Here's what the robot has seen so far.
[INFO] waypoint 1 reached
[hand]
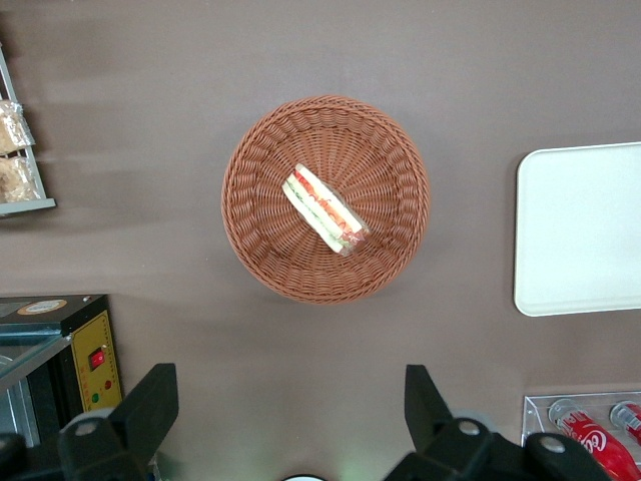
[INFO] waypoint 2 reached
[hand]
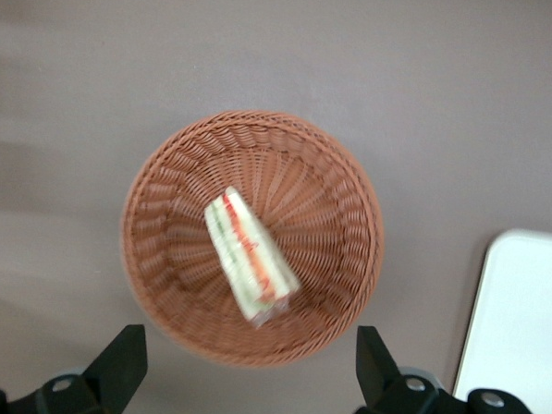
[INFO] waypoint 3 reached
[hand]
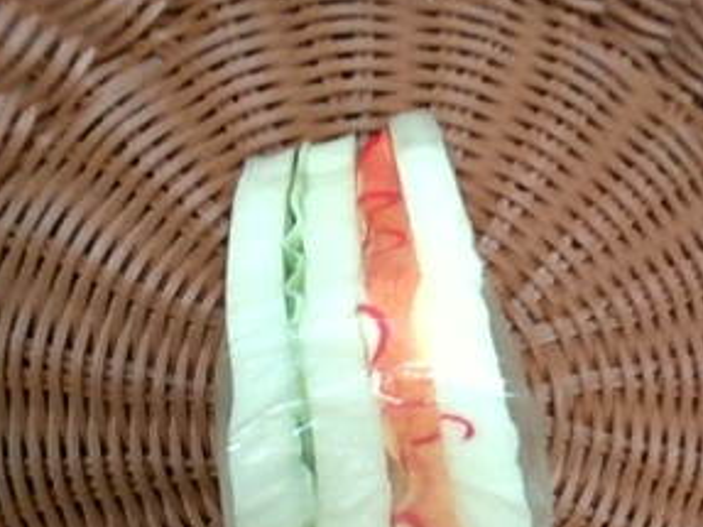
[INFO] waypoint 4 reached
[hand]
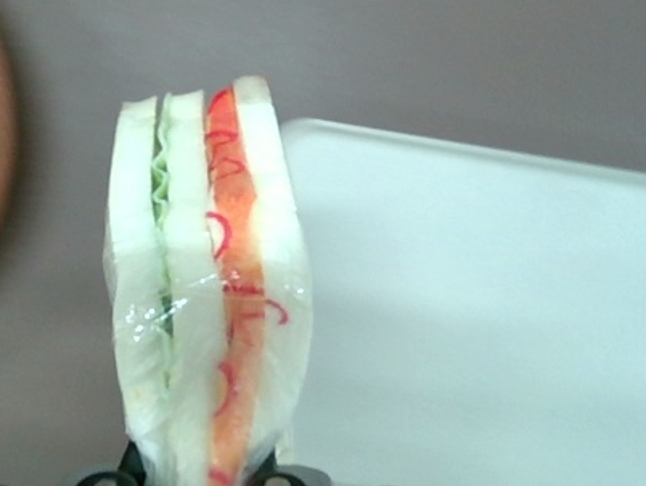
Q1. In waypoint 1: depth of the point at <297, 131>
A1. ~0.563 m.

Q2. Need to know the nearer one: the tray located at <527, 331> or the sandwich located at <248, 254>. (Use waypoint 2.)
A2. The sandwich.

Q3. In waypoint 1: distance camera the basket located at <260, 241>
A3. ~0.598 m.

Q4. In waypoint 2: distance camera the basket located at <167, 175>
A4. ~0.408 m.

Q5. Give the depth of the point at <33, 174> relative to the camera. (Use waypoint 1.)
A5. ~0.567 m.

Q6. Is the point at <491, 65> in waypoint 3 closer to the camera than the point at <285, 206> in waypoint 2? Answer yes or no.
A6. Yes.

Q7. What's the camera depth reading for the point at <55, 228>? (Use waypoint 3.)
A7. ~0.246 m.

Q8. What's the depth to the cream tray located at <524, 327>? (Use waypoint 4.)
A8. ~0.443 m.

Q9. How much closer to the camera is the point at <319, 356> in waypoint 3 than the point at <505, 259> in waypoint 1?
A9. 0.445 m.

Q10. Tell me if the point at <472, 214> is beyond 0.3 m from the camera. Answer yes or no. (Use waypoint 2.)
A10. Yes.

